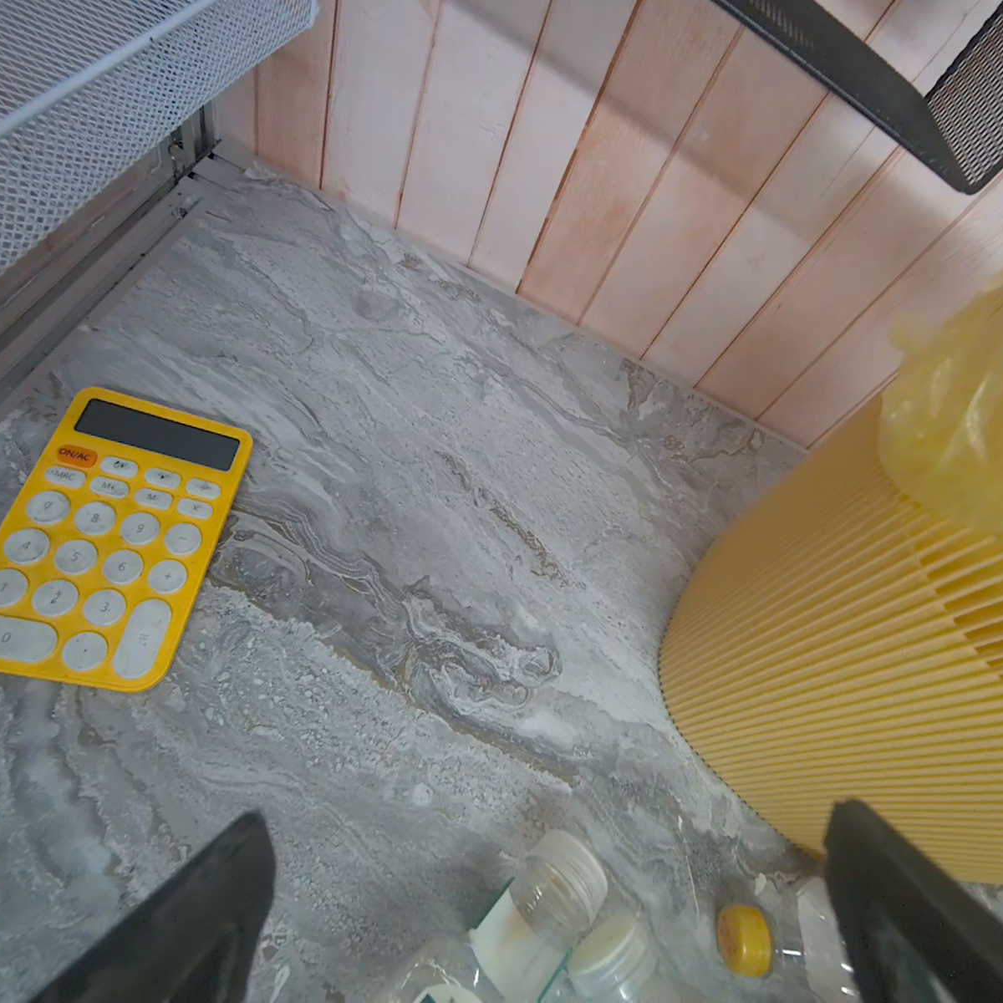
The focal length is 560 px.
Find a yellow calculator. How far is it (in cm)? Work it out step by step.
Pixel: (73, 608)
Opposite edges: (44, 678), (151, 403)
Size in the image = √((151 - 44)² + (678 - 403)²) = 295 px
Actual size ≈ 13.8 cm
Distance = focal length × actual size / size in the image = 560 × 13.8 / 295 = 26.2 cm
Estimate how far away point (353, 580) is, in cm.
32.8
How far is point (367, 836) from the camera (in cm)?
27.6
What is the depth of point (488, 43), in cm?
39.1
